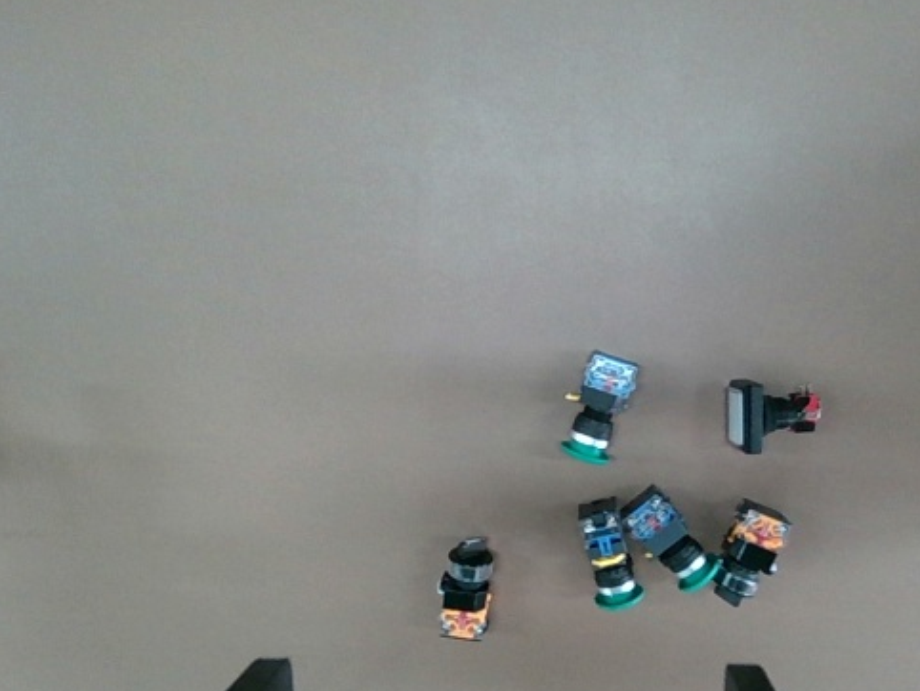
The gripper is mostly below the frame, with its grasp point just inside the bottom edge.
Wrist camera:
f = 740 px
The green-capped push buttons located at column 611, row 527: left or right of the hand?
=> right
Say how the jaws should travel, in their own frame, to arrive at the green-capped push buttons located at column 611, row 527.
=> right 47 mm, then down 66 mm, then forward 367 mm
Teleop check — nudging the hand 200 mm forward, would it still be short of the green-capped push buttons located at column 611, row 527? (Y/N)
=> Y
